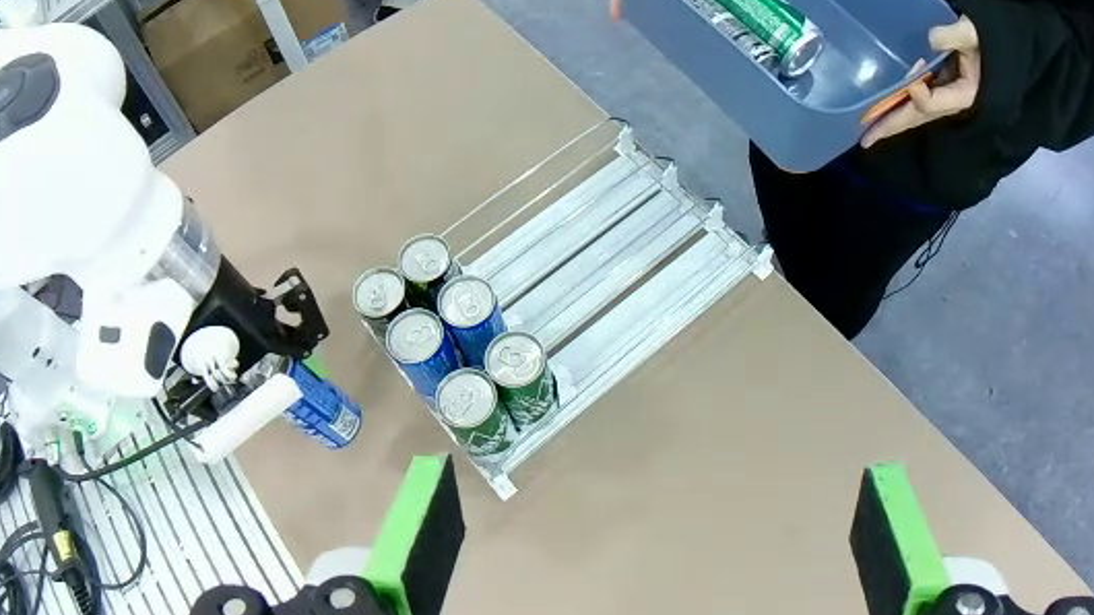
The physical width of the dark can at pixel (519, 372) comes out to 2 in.
